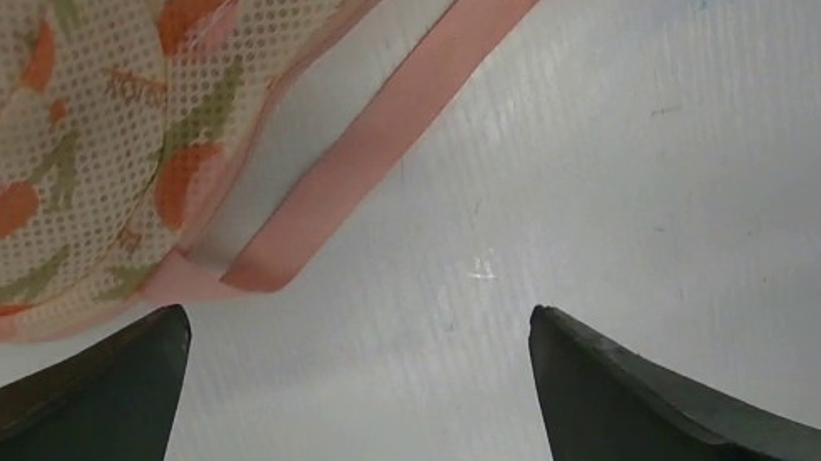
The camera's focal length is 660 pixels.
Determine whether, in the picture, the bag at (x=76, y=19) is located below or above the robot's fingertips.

Above.

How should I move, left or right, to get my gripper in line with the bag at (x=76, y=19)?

Left.

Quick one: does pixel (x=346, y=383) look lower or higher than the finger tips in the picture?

Lower.

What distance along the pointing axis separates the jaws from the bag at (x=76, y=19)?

Approx. 0.075 metres.

